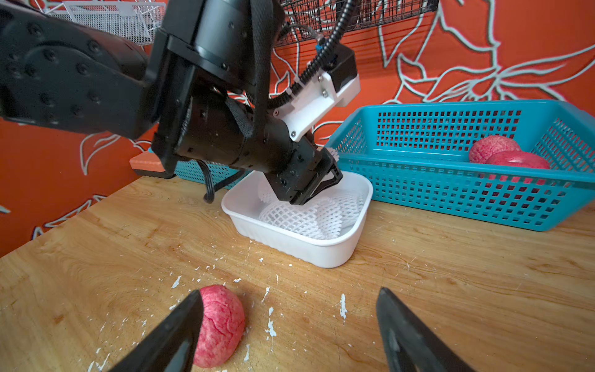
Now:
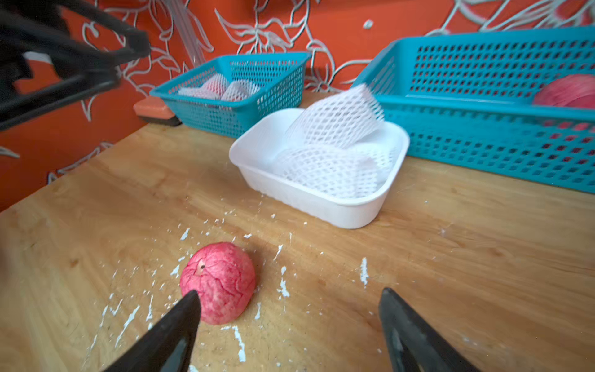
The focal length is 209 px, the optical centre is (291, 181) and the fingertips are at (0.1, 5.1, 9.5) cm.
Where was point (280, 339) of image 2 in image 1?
out of view
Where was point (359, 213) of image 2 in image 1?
[336, 253]
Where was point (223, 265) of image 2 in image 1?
[216, 305]
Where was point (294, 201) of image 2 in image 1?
[279, 245]
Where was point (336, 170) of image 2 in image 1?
[314, 215]
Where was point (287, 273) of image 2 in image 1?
[274, 313]
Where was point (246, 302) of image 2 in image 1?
[236, 344]
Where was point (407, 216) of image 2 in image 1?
[378, 253]
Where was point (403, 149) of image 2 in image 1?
[368, 196]
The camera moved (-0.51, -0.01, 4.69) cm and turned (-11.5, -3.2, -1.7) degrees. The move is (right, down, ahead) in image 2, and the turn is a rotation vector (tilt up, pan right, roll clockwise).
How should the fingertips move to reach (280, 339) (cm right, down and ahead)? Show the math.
Same point in image 1: out of view, so can't triangulate
Estimated depth ≈ 20.0 cm
Right of the camera ≈ -1.0 cm
Down from the camera ≈ 14.2 cm
Offset = (right, down, depth) − fingertips = (-1.0, 14.2, 20.0) − (0.1, 5.1, 9.5) = (-1.1, 9.1, 10.5) cm
Is that point where the fingertips would close? no
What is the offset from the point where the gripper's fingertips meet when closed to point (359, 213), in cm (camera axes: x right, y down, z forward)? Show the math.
Same point in image 1: (336, 253)
Lens distortion: small
Without the rotation = (336, 253) rotated by (11.5, 3.2, 1.7) degrees = (344, 211)
Shift in x = 344 − 359 = -15 px
Pixels from centre = 344 − 291 = 53 px
Depth = (focal length × move right − pixels from centre × move ahead) / shift = (209 × (-0.51) − 53 × 4.69) / (-15) = (-106.59 − 248.57) / (-15) = -355.16 / (-15) = 23.7 cm
Right of the camera ≈ 7.7 cm
Down from the camera ≈ 3.4 cm
Offset = (right, down, depth) − fingertips = (7.7, 3.4, 23.7) − (0.1, 5.1, 9.5) = (7.6, -1.7, 14.2) cm
Is that point where the fingertips would close? no
